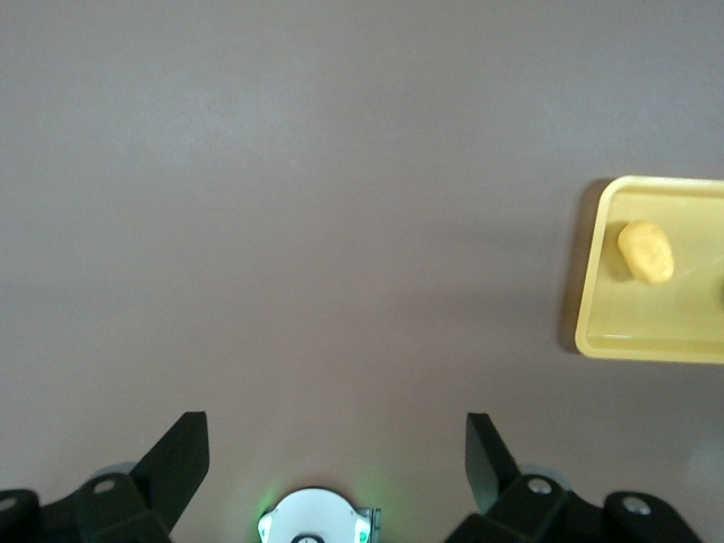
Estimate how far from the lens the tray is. 64.4 cm
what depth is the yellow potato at 58.7 cm
